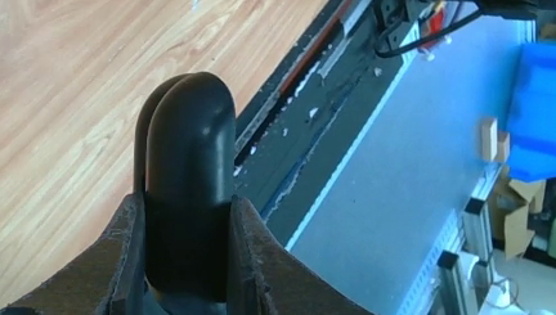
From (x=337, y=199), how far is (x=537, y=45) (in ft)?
1.859

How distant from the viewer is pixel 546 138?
976mm

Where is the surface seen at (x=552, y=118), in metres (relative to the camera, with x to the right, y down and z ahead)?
(0.437, -0.064, 0.967)

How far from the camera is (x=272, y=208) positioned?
19.74 inches

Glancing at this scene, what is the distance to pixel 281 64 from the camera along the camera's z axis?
18.42 inches

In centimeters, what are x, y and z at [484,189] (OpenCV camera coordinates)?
(34.5, 5.4, 100.7)

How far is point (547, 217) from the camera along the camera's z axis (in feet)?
13.206

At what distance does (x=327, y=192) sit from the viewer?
0.578m

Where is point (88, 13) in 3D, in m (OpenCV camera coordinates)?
(-0.109, -0.083, 0.306)

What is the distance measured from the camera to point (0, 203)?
0.952 ft

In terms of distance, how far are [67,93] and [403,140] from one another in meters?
0.472

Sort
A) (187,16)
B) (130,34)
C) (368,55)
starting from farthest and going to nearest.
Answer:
(368,55) → (187,16) → (130,34)

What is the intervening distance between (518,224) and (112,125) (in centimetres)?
373.1

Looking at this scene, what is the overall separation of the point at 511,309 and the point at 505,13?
0.709m

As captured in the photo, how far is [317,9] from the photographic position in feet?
1.605

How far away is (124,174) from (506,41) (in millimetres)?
745

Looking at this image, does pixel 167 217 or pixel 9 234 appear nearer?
pixel 167 217

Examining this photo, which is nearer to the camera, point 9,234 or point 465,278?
point 9,234

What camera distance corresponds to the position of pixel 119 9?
0.323 meters

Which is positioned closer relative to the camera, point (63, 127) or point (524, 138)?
point (63, 127)

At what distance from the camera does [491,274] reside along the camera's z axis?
109.1cm

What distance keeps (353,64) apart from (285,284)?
1.585 feet

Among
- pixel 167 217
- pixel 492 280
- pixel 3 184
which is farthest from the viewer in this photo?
pixel 492 280
